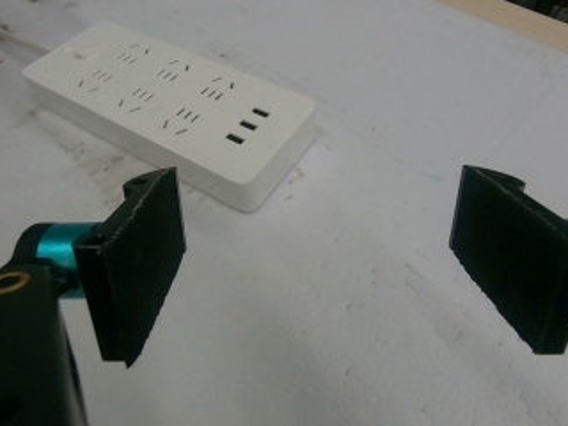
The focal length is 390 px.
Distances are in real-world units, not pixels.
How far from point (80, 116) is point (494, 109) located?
12.14 inches

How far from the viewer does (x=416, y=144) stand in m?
0.274

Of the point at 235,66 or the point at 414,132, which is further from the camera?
the point at 235,66

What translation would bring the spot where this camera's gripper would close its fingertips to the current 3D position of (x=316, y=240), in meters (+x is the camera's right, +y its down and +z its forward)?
(0.010, 0.010, 0.119)

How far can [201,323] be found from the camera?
0.205 m

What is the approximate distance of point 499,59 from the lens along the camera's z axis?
0.328m

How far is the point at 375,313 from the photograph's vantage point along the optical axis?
20.5 centimetres

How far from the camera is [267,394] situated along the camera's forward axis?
0.184 metres

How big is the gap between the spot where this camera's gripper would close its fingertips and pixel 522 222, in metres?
0.051

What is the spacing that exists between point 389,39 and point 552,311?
0.327 meters

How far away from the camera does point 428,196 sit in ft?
0.812

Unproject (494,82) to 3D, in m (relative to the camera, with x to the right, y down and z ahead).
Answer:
(0.171, -0.106, 0.310)

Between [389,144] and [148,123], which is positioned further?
[389,144]

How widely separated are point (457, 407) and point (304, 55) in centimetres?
28.7

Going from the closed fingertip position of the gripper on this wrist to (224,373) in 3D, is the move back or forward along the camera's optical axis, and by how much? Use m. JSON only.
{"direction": "forward", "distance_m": 0.078}

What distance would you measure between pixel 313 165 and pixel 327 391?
0.143 metres

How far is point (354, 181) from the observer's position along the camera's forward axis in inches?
10.08

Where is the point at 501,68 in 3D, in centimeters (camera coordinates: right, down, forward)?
(18.3, -12.2, 32.0)

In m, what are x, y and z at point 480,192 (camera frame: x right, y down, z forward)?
(0.052, -0.005, 0.101)

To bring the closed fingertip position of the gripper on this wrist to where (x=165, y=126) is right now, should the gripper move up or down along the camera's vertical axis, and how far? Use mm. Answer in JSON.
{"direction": "up", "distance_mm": 62}

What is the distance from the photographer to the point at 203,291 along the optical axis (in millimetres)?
216

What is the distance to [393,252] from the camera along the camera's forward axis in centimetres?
22.5

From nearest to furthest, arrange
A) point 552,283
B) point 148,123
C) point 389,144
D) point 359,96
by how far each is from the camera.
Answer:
point 552,283 → point 148,123 → point 389,144 → point 359,96

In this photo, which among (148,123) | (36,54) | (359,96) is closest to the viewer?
(148,123)

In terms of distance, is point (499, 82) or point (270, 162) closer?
point (270, 162)

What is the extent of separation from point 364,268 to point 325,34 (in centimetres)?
24.1
